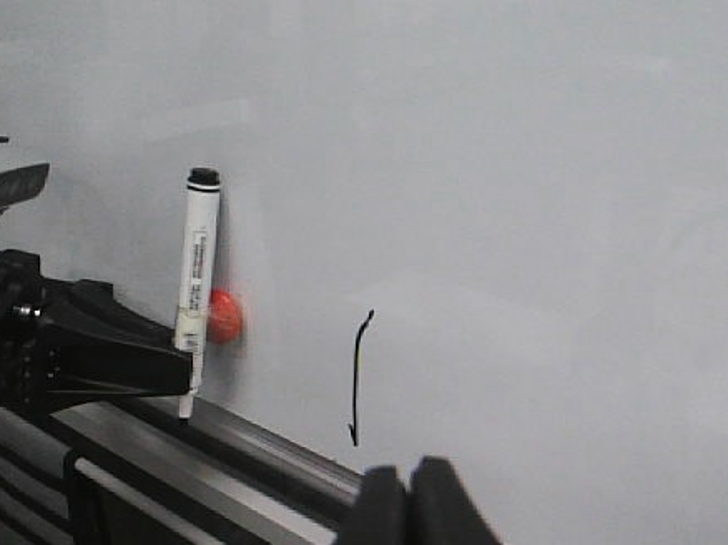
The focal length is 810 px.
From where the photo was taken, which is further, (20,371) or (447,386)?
(20,371)

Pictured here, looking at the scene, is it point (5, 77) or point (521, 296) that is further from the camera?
point (5, 77)

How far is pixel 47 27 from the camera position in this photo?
0.464 metres

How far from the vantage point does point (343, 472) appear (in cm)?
40.5

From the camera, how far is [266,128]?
0.372 meters

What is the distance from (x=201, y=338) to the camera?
41.3cm

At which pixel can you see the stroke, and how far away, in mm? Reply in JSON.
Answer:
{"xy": [356, 378], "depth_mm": 381}

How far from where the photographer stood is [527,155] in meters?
0.287

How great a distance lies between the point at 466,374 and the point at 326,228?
0.298 feet

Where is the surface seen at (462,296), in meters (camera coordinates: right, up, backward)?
(0.040, -0.010, -0.326)

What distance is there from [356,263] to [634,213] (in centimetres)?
13.2

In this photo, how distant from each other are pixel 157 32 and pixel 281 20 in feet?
0.283

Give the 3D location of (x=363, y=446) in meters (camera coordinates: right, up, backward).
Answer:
(0.000, -0.084, -0.392)

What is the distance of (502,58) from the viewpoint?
28.2cm

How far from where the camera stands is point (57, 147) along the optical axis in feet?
1.616

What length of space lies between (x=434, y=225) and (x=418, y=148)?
1.21 inches

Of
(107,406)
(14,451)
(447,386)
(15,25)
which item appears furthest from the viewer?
(14,451)

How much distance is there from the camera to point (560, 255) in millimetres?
290
